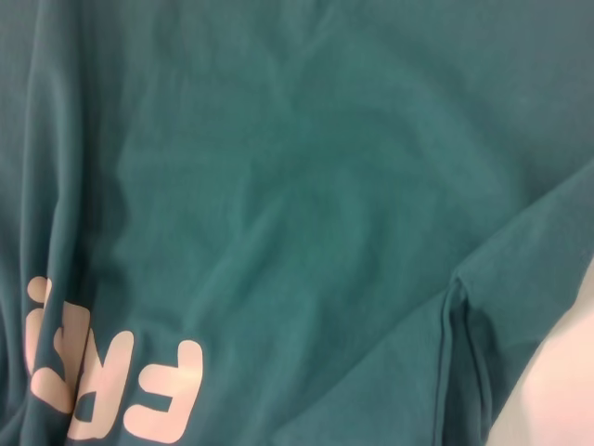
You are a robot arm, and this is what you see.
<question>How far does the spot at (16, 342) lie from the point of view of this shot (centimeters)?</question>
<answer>around 28.6 cm</answer>
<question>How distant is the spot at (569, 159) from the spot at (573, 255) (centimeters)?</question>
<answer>around 4.0 cm</answer>
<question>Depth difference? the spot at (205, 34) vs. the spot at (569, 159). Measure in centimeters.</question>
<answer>around 7.1 cm</answer>
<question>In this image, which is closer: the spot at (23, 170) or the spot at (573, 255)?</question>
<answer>the spot at (573, 255)</answer>
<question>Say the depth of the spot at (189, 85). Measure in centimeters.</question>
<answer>around 29.3 cm</answer>
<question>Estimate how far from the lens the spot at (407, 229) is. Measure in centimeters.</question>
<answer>around 24.0 cm</answer>
